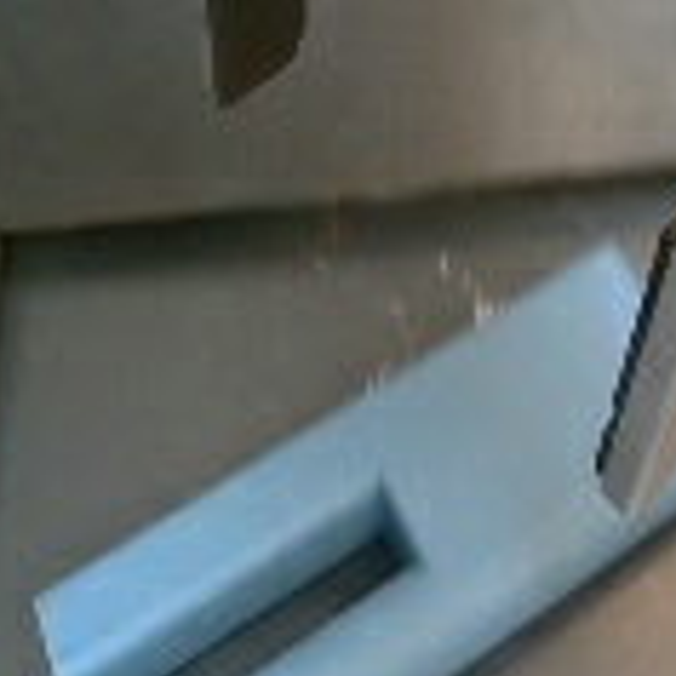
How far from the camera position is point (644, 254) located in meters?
0.25

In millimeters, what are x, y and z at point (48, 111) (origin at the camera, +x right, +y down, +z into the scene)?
(-79, -46, 252)

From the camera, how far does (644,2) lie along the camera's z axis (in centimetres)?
24.6

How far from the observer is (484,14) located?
0.25 m

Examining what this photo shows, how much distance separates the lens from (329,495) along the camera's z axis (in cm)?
19.6

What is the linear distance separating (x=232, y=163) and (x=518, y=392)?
9.6 cm

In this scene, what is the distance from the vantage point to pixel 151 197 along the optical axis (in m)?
0.25

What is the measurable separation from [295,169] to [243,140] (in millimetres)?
15

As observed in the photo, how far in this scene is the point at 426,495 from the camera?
0.636 ft

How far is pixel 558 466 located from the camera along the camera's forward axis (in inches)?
7.66

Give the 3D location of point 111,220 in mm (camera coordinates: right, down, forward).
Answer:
(-63, -24, 255)

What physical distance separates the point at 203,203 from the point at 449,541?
0.11 meters

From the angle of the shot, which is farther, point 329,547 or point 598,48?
point 598,48

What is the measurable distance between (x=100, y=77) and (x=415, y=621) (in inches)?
5.68

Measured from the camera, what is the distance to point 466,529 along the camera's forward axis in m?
0.19

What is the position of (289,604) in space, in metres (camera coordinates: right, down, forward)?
(-0.011, 0.046, 0.205)

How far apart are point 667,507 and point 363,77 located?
0.384 ft

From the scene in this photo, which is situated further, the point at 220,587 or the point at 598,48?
the point at 598,48

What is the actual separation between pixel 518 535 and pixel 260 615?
0.199 ft

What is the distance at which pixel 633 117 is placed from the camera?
24.8cm

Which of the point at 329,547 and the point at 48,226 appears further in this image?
the point at 48,226
